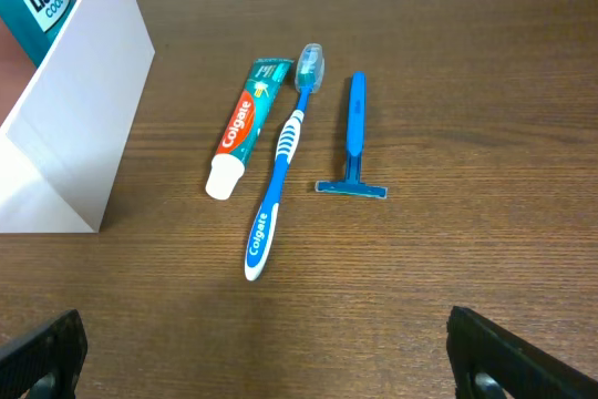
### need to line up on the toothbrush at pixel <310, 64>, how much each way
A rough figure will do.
39 millimeters to the right, 50 millimeters up.

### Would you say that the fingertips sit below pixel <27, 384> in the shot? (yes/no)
No.

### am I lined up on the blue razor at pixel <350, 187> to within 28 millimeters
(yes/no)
No.

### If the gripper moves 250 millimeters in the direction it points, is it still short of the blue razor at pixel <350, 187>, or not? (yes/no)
No.

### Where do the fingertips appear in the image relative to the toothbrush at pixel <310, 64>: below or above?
Below.

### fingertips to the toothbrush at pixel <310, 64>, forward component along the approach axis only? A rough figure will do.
217 millimeters.

